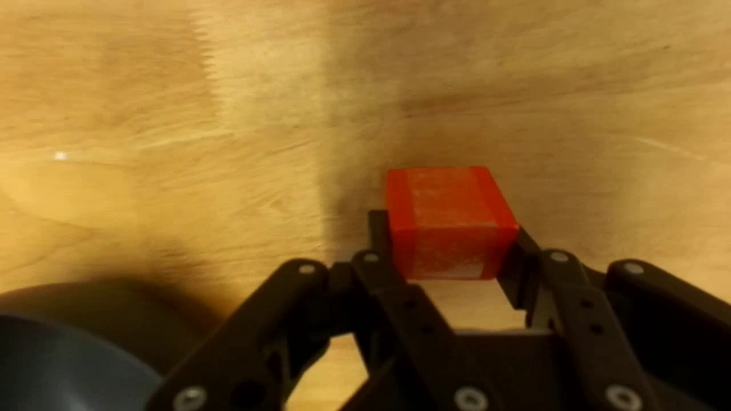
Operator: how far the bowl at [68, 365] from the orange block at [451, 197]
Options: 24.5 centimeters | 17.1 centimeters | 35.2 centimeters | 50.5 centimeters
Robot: 24.5 centimeters
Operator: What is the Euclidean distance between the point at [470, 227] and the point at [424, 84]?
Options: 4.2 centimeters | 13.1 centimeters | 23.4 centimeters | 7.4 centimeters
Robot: 7.4 centimeters
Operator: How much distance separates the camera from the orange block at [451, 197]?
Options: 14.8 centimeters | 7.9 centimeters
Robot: 14.8 centimeters
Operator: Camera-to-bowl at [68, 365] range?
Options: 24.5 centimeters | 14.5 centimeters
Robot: 24.5 centimeters
